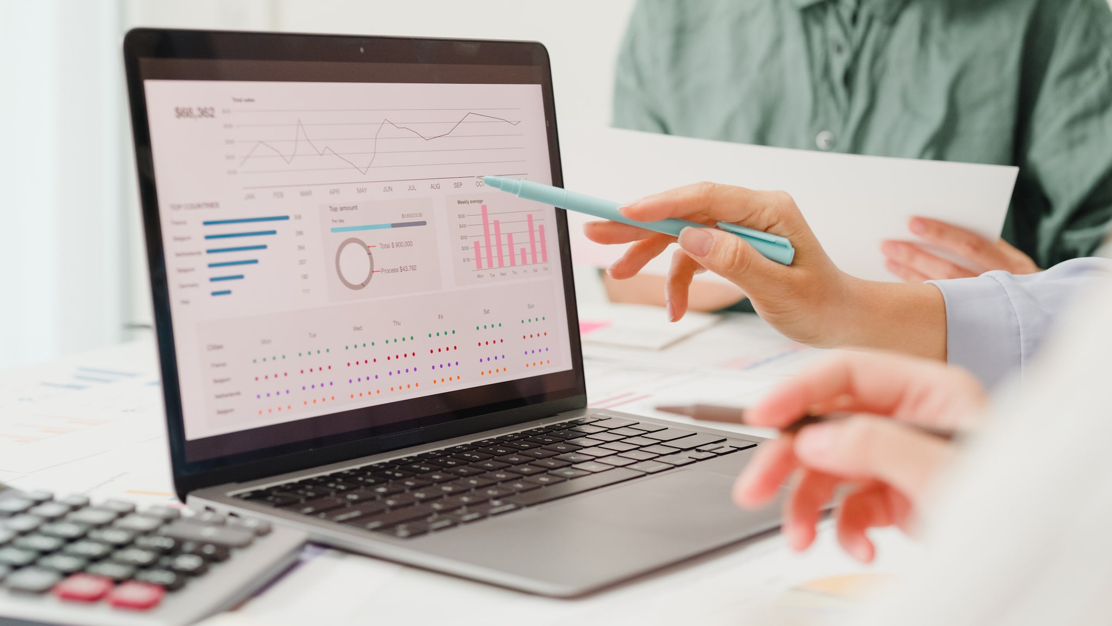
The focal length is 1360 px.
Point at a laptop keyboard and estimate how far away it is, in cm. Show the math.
Position in the image: (496, 474)
Edges: (238, 496), (754, 442)
Apparent span = sqrt((754 - 238)**2 + (496 - 442)**2) = 519 px
True span ~ 21.4 cm
Depth = focal length * true span / apparent span = 1360 * 21.4 / 519 = 56.1 cm
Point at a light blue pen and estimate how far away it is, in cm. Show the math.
Position in the image: (612, 214)
Edges: (482, 181), (794, 252)
Apparent span = sqrt((794 - 482)**2 + (252 - 181)**2) = 320 px
True span ~ 15.1 cm
Depth = focal length * true span / apparent span = 1360 * 15.1 / 320 = 64.2 cm
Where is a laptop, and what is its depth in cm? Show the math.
Position in the image: (395, 314)
Edges: (150, 29), (621, 577)
Apparent span = sqrt((621 - 150)**2 + (577 - 29)**2) = 723 px
True span ~ 31.3 cm
Depth = focal length * true span / apparent span = 1360 * 31.3 / 723 = 58.9 cm
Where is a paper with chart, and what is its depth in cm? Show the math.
Position in the image: (804, 175)
Edges: (564, 171), (1008, 205)
Apparent span = sqrt((1008 - 564)**2 + (205 - 171)**2) = 445 px
True span ~ 28.2 cm
Depth = focal length * true span / apparent span = 1360 * 28.2 / 445 = 86.2 cm
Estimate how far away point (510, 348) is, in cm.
65.6
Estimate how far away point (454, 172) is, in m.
0.645
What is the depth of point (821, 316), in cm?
71.1
